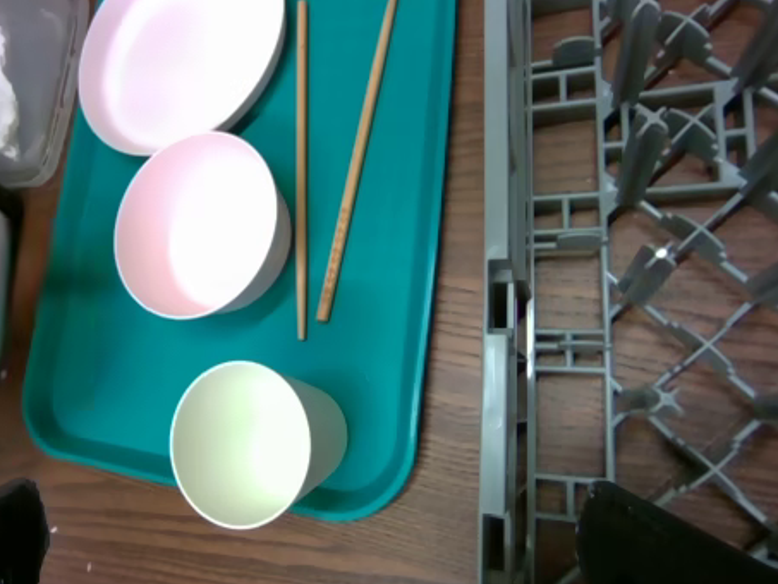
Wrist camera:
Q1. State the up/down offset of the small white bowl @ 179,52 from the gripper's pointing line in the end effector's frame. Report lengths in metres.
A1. up: 0.071 m

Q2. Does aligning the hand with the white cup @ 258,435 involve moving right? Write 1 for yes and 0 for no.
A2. 0

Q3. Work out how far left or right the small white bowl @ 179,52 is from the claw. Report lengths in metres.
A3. left: 0.105 m

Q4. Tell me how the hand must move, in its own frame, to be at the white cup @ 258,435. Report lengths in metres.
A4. left: 0.027 m, then down: 0.106 m, then forward: 0.158 m

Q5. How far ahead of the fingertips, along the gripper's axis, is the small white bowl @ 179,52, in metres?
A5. 0.405 m

